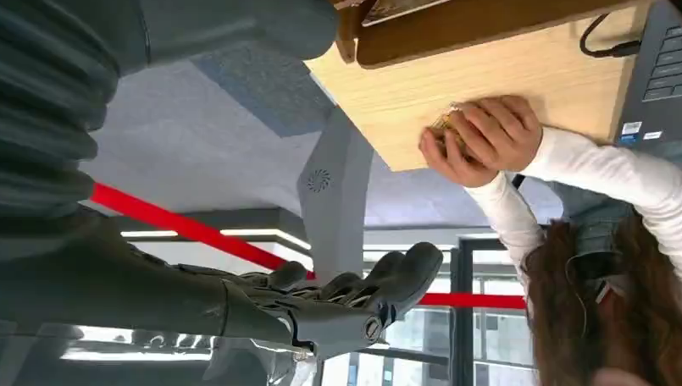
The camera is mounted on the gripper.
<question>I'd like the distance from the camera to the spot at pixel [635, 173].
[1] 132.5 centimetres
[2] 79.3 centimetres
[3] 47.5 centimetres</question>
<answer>3</answer>
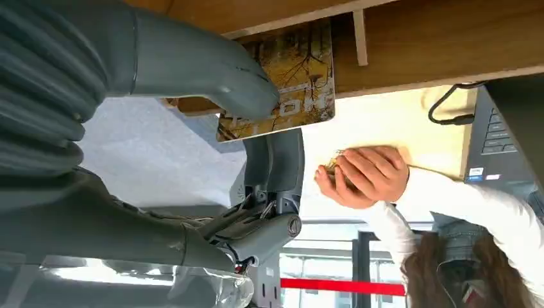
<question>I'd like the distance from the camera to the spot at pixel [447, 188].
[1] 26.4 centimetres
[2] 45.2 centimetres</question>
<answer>2</answer>
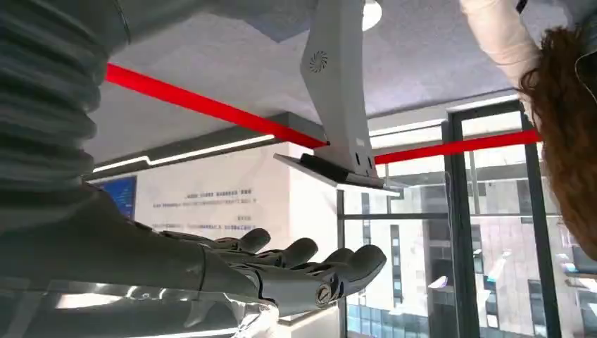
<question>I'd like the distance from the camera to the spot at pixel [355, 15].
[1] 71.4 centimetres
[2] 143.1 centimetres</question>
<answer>2</answer>
